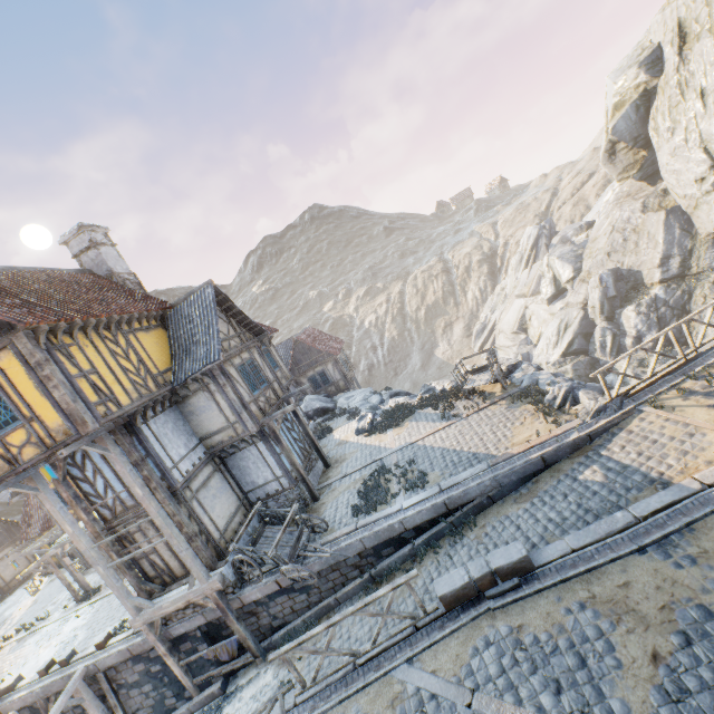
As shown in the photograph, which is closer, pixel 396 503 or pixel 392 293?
pixel 396 503

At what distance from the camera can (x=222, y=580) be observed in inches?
453

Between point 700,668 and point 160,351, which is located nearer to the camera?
point 700,668

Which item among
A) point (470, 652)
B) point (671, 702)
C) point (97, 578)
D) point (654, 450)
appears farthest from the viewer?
point (97, 578)

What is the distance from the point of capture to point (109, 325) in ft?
38.3

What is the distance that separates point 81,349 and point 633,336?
3253cm

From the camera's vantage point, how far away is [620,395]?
34.6 feet

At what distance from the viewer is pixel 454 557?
10156mm

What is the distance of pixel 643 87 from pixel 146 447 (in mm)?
37323

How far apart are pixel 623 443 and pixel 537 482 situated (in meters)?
2.44

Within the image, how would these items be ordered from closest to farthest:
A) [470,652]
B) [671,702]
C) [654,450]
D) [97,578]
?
[671,702], [470,652], [654,450], [97,578]

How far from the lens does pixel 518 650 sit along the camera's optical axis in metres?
6.19

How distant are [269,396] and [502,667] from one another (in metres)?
12.2

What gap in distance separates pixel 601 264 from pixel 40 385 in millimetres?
37107

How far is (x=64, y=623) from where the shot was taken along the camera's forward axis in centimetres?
1675

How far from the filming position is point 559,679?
18.2ft

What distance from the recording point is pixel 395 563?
11164mm

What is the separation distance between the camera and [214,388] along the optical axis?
1351 cm

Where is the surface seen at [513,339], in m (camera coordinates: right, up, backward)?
(17.70, 1.95, -40.31)

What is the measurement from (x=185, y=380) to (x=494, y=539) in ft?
37.3

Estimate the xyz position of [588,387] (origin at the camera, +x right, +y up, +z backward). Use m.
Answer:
(7.77, -1.03, -11.98)

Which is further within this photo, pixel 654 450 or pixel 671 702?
pixel 654 450

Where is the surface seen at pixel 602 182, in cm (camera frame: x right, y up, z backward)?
(3277, 2326, -4756)
